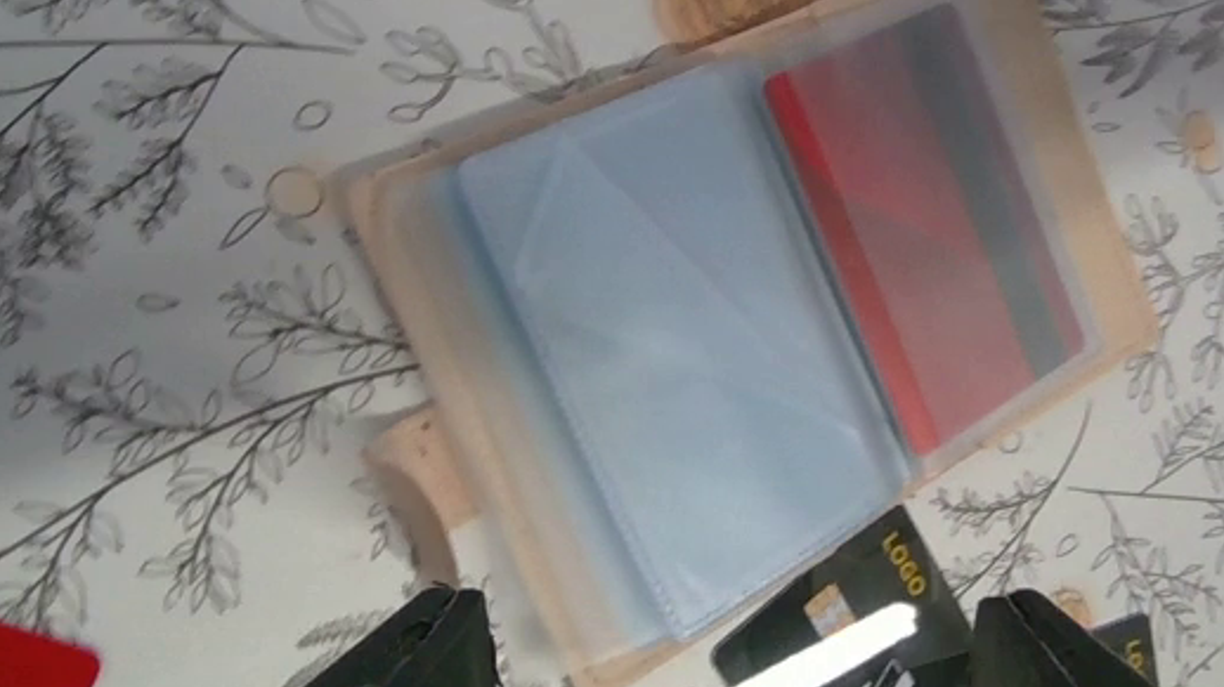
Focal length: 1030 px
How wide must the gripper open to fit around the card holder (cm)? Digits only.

9.9

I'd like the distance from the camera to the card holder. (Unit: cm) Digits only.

19.7

